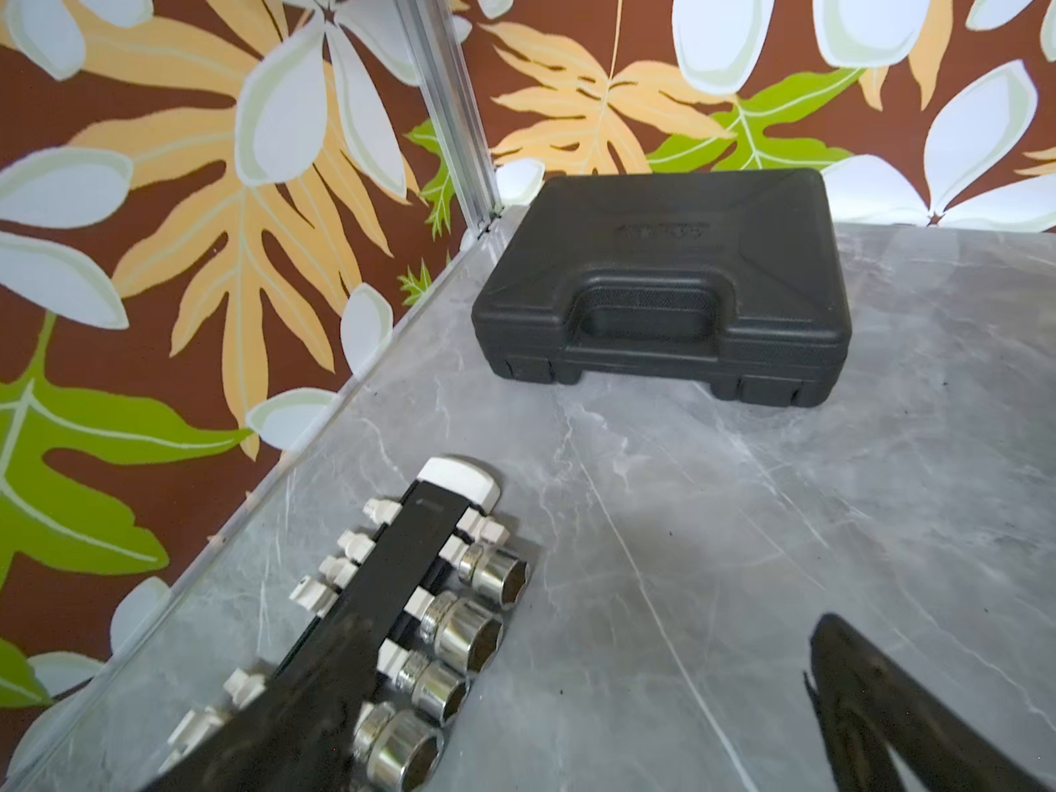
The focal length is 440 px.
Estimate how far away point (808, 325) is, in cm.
24.2
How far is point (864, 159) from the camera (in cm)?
39.8
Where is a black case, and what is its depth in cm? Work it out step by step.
Pixel: (679, 273)
Edges: (478, 296), (843, 287)
Apparent size = √((843 − 478)² + (296 − 287)²) = 365 px
True size ≈ 22.5 cm
Depth = focal length × true size / apparent size = 440 × 22.5 / 365 = 27.1 cm
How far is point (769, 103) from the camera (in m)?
0.394
